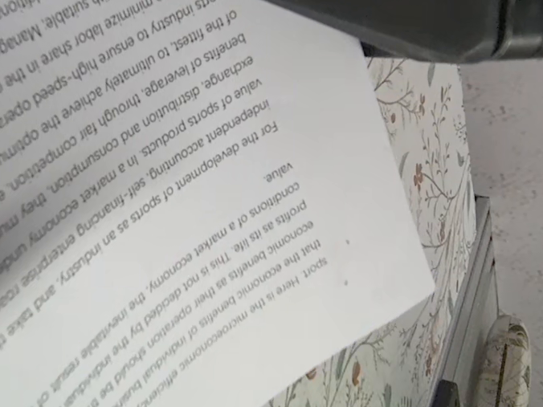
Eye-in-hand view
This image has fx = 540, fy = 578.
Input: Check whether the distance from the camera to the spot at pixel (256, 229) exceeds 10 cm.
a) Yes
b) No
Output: a
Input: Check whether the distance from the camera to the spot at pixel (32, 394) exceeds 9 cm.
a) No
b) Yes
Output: b
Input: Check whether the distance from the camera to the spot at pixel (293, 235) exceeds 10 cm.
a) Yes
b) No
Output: a
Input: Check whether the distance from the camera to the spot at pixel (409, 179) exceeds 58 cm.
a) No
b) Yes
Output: a
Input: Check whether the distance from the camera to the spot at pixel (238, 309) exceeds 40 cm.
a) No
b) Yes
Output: a
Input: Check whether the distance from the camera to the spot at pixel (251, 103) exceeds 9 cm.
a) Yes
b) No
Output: a
